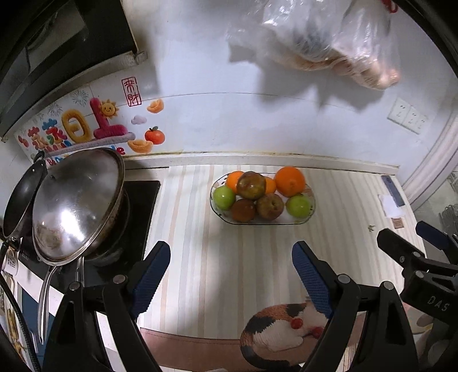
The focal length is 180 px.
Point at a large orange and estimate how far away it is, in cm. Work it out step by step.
Position in the image: (290, 180)
Edges: (283, 167), (295, 194)
Span in the image = sqrt((295 - 283)**2 + (194 - 167)**2) = 30 px
Physical span ~ 7.6 cm
Distance = focal length * physical span / span in the image = 180 * 7.6 / 30 = 45.6 cm
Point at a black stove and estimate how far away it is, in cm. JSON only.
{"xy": [123, 247], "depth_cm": 37.3}
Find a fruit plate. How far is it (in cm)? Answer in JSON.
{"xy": [285, 219], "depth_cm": 42.6}
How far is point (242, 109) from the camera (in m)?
0.395
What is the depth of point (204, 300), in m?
0.321
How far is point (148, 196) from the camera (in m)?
0.465
